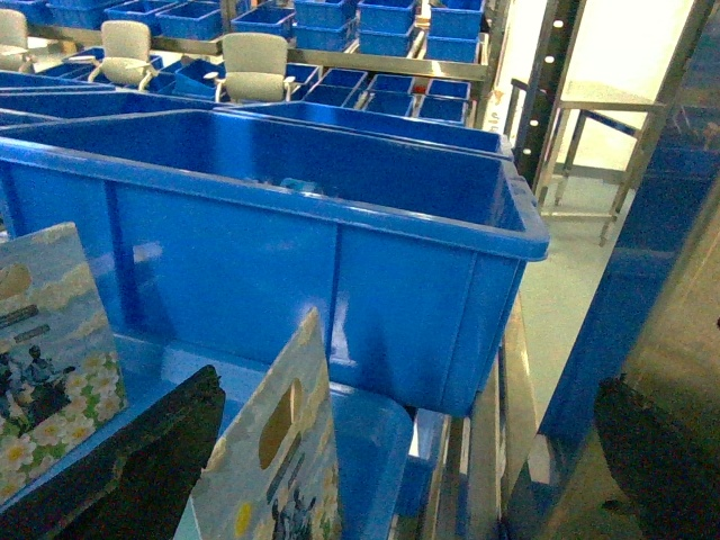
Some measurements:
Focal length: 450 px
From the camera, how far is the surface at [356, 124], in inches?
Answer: Roughly 36.5 in.
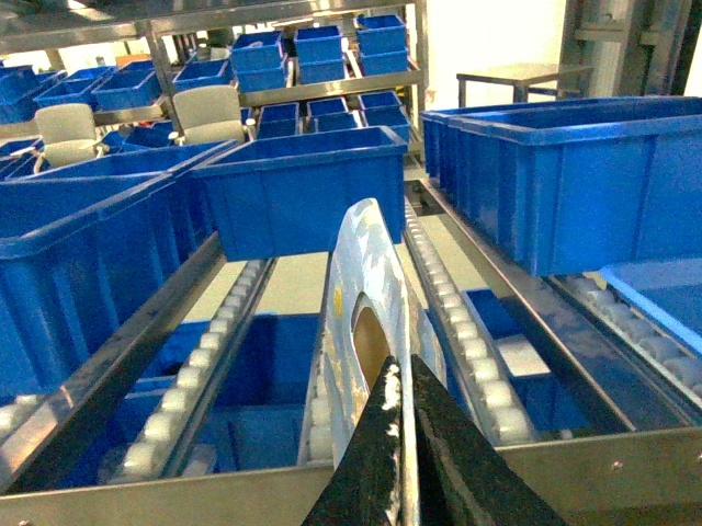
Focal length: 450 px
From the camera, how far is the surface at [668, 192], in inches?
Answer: Roughly 17.7 in.
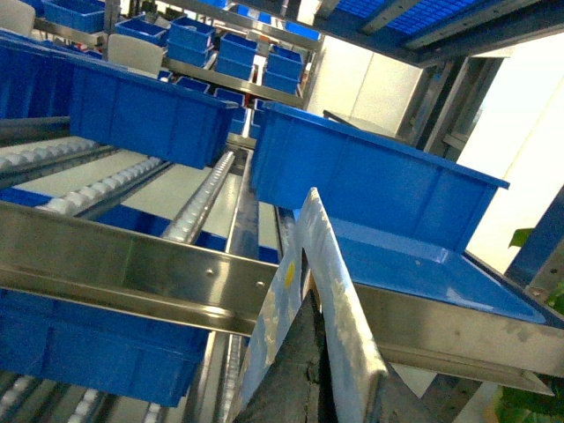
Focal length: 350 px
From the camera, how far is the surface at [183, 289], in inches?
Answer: Roughly 15.7 in.
